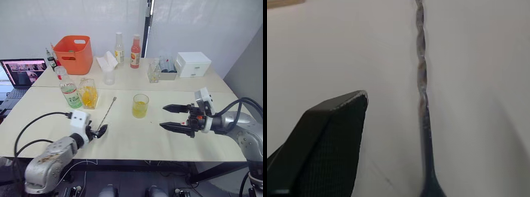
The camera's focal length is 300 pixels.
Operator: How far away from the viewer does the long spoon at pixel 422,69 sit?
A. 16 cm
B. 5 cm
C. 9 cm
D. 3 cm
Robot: A
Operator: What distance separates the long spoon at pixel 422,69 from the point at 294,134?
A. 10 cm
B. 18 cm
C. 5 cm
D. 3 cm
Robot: A
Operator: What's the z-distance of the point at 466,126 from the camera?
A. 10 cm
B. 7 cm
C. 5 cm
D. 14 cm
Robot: D
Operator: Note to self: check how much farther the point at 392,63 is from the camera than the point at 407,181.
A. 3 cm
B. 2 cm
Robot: A
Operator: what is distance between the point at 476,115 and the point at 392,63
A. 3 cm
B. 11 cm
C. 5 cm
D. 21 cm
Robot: C
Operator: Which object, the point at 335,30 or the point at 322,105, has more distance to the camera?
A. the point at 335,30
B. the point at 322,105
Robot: A
